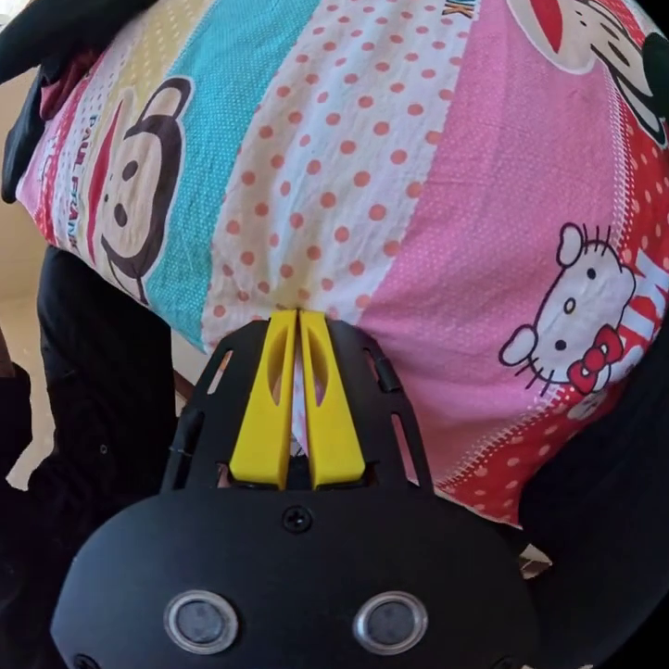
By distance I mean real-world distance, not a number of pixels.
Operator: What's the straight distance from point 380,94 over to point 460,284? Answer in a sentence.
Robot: Point 460,284 lies at a distance from point 380,94 of about 11.7 cm.
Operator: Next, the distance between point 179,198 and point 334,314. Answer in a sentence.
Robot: Going straight from point 179,198 to point 334,314 covers 13.6 cm.
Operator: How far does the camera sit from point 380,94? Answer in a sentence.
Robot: As far as I can tell, point 380,94 is 11.0 cm from the camera.
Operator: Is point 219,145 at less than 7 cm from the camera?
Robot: no
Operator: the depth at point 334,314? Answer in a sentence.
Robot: In this image, the depth of point 334,314 is roughly 14.2 cm.
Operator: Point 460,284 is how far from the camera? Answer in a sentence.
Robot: As far as I can tell, point 460,284 is 11.9 cm from the camera.
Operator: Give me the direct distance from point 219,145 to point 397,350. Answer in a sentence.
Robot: distance from point 219,145 to point 397,350 is roughly 16.9 cm
